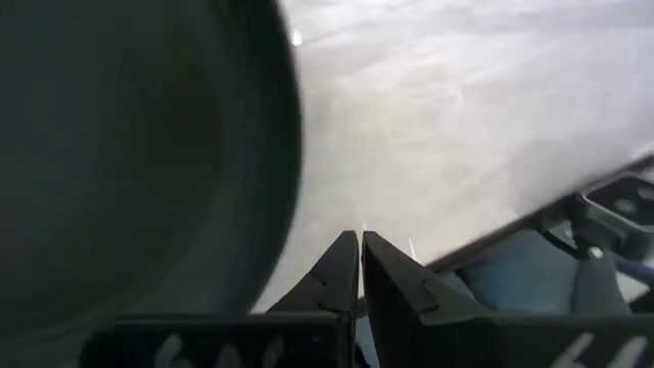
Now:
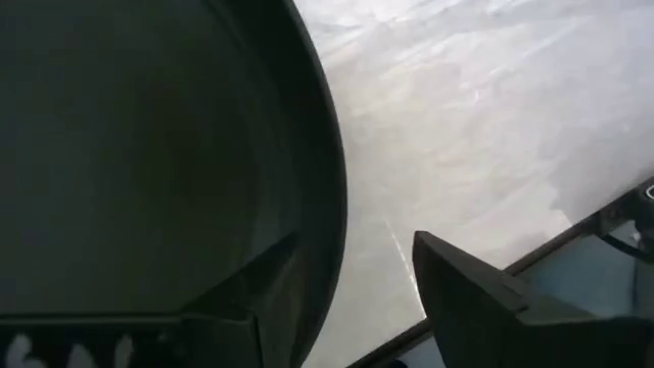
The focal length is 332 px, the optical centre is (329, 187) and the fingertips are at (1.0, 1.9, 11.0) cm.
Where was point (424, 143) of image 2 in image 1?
[398, 137]
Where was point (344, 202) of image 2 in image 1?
[299, 172]
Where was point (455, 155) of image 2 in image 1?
[425, 150]
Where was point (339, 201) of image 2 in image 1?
[293, 173]
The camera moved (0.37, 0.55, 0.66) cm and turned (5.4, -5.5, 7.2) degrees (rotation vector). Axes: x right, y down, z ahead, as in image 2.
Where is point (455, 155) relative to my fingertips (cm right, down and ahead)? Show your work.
In image 1: (425, 150)
Lens distortion: small
Corrected for the turn = (425, 150) rotated by (-5.4, 5.5, -7.2) degrees = (456, 167)
Parallax in y = 167 − 155 = 12 px
Pixels from centre = 167 − 187 = -20 px
Depth = (focal length × move down − pixels from centre × move ahead) ÷ parallax = (332 × 0.55 − (-20) × 0.66) ÷ 12 = (182.6 − (-13.2)) ÷ 12 = 195.8 ÷ 12 = 16.3 cm
Right of the camera = (x − centre x) × depth ÷ focal length = (455 − 329) × 16.3 ÷ 332 = 6.2 cm
Down from the camera = (y − centre y) × depth ÷ focal length = (155 − 187) × 16.3 ÷ 332 = -1.6 cm
Offset = (right, down, depth) − fingertips = (6.2, -1.6, 16.3) − (1.0, 1.9, 11.0) = (5.2, -3.5, 5.3) cm
Is that point where the fingertips would close? no
